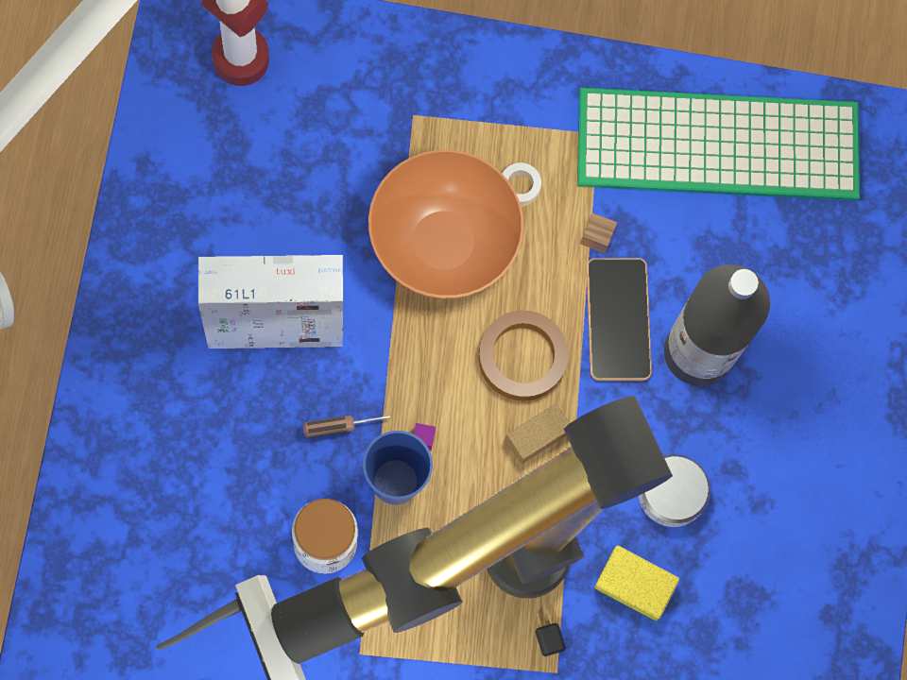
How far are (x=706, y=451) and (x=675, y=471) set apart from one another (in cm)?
6.4

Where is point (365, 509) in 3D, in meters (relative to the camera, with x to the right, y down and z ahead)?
(-0.107, 0.205, 2.623)

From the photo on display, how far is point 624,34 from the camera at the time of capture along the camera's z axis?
3.652m

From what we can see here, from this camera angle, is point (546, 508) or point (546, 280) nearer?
point (546, 508)

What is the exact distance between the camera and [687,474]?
261.9 centimetres

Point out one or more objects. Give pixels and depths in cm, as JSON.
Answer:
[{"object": "cup", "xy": [397, 466], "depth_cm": 263.2}]

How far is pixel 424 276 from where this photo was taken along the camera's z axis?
2.689m

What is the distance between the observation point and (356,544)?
8.459 ft

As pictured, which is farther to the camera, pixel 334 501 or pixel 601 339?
pixel 601 339

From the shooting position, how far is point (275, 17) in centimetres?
277.8

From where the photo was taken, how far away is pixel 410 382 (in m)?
2.664

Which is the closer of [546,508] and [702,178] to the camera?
[546,508]

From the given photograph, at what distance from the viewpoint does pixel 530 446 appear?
2617mm

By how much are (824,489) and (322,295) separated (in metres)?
0.674

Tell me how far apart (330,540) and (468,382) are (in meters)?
0.290

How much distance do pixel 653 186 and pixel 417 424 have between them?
43.1 centimetres

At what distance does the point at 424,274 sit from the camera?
2691mm

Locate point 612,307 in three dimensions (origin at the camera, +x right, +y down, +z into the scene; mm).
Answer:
(198, -40, 2693)
